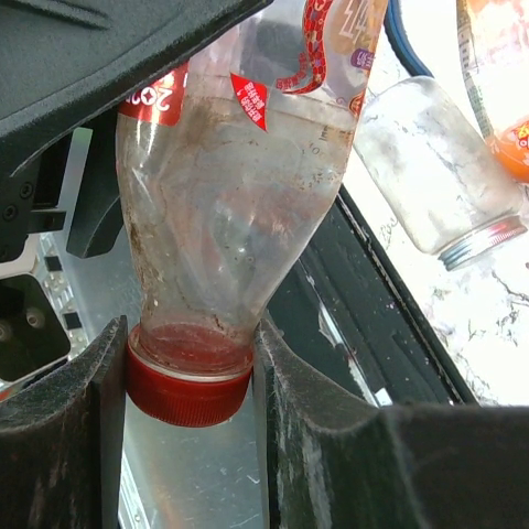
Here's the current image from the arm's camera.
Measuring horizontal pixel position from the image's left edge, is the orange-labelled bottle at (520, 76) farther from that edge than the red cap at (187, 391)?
yes
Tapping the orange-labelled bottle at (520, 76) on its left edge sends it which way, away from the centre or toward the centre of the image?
away from the centre
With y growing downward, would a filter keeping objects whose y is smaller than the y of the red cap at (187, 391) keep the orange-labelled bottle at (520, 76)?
yes
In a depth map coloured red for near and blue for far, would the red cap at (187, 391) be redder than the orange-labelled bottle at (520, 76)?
yes
